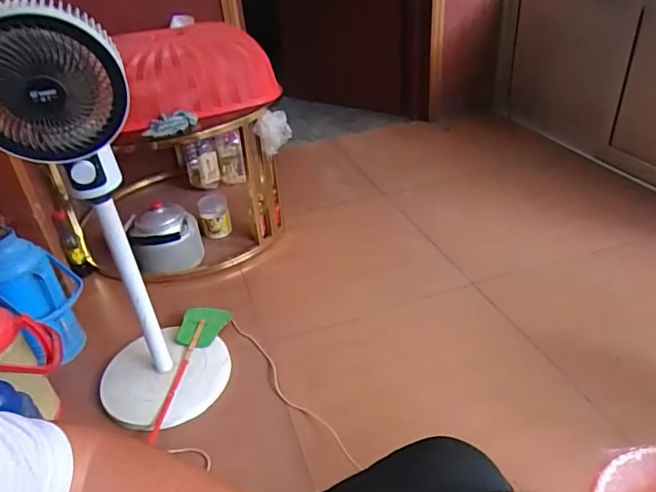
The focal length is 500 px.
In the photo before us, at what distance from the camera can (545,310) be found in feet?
4.22

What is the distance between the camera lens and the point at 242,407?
108.1 centimetres

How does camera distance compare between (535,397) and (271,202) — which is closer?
(535,397)

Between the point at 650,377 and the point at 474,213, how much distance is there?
2.562ft

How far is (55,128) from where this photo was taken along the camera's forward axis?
2.307ft

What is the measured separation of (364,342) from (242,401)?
1.101 feet

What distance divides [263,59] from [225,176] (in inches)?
24.12

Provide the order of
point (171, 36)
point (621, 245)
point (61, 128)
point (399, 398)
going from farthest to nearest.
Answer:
point (621, 245) > point (171, 36) > point (399, 398) > point (61, 128)

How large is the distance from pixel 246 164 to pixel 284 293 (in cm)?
44.5

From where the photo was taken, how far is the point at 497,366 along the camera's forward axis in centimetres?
119.7

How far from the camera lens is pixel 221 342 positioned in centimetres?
123.0

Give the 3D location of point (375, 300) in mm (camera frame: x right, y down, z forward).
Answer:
(122, 141, 1333)

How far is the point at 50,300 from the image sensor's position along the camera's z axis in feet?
3.66

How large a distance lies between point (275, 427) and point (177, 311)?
45.6 centimetres

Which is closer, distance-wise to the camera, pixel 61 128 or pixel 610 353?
pixel 61 128

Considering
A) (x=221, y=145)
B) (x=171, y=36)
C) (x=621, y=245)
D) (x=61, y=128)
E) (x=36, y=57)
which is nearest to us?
(x=36, y=57)

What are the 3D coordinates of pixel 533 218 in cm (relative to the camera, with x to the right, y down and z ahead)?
(67.9, -9.3, 171.8)

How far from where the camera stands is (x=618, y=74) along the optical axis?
1.86m

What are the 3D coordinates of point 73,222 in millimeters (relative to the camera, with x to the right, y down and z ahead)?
(-759, -71, 1461)

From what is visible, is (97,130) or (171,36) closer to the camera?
(97,130)

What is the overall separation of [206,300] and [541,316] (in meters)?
0.87

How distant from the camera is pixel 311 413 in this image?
107.1cm

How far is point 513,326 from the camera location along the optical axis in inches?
50.09
